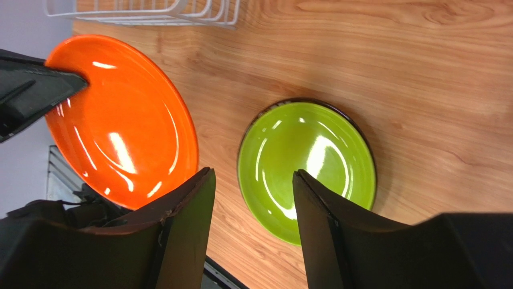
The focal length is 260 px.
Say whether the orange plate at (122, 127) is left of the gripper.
Yes
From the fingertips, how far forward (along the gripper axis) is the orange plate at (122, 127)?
7.6 centimeters
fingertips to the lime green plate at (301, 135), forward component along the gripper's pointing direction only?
10.1 centimeters
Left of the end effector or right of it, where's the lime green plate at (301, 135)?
Right
